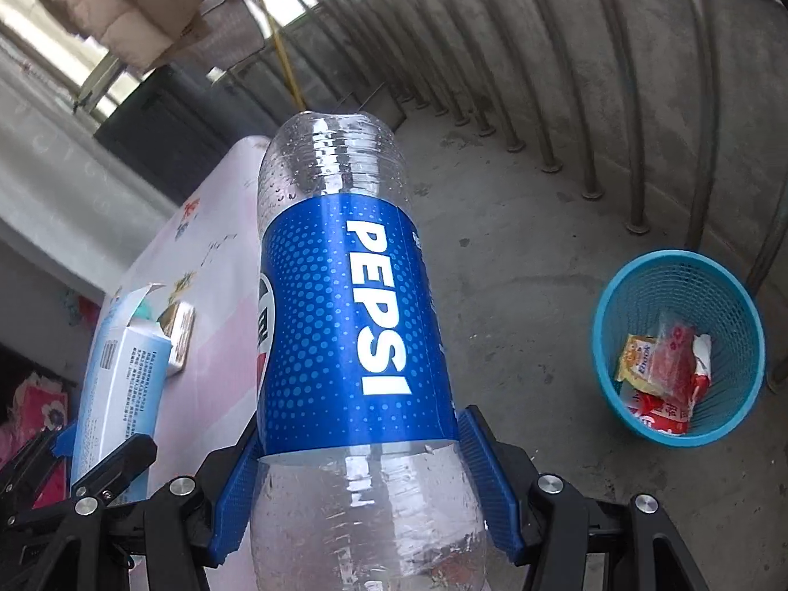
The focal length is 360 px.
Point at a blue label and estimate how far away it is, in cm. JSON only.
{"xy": [353, 367], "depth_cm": 8.7}
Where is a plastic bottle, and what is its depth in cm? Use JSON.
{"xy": [368, 531], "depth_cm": 7.0}
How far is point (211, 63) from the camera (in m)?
1.03
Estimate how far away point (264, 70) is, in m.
1.25
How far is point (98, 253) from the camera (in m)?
0.84
